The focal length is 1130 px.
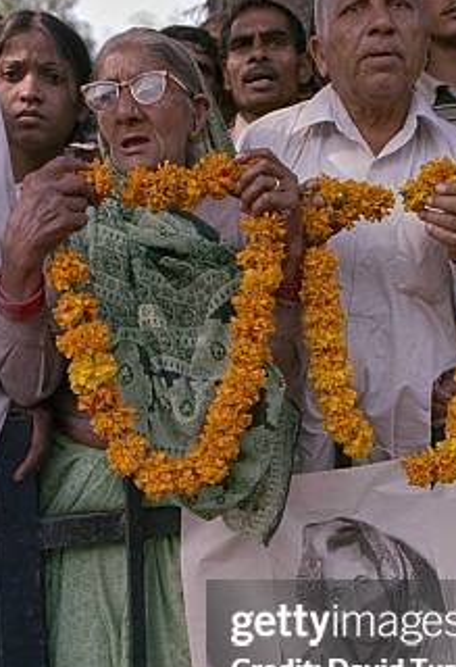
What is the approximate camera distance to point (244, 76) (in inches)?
94.5

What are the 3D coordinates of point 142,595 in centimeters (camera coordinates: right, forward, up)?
(-17, 221, -52)

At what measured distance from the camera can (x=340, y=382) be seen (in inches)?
83.5

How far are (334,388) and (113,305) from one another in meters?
0.44

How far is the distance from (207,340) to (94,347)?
21 cm

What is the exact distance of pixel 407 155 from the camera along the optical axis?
226 centimetres

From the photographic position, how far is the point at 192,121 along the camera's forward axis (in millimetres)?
2172

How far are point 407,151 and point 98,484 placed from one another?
0.90 metres

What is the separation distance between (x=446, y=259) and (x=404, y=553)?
590 millimetres

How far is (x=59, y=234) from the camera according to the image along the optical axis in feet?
6.75

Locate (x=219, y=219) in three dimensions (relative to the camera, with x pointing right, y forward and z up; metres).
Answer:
(-0.02, 2.21, 0.22)

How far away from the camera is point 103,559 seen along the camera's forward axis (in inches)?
87.8

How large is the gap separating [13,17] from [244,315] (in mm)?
703

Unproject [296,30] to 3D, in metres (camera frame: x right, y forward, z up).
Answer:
(0.14, 2.36, 0.62)

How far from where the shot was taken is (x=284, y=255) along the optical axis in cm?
211

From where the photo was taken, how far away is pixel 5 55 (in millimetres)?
2225

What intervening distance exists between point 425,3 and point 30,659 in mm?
1511

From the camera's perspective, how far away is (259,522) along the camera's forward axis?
6.90 feet
